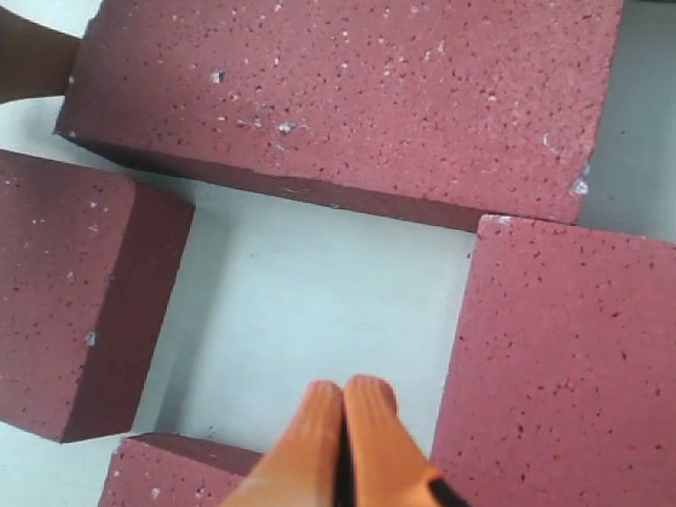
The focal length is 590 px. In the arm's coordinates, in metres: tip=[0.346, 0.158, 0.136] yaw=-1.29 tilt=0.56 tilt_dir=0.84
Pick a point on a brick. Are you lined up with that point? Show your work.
Brick: at (73, 248)
Where the gripper would land: (450, 376)
Offset right in the image ≈ -0.164 m
Offset up in the image ≈ 0.055 m
Image right, in the arm's axes = (cos(yaw), sin(yaw)) = (cos(-1.29), sin(-1.29)) = (0.277, -0.961)
Image up, in the arm's axes = (-sin(yaw), cos(yaw)) = (0.961, 0.277)
Move = offset right · image right + offset up · image up = -0.164 · (0.277, -0.961) + 0.055 · (0.961, 0.277) = (0.007, 0.173) m
New position = tip + move = (0.346, 0.158) + (0.007, 0.173) = (0.353, 0.331) m
Length of the move = √(0.007² + 0.173²) = 0.173 m
Lined up (within 0.02 m)? 0.173 ≥ 0.02, so no
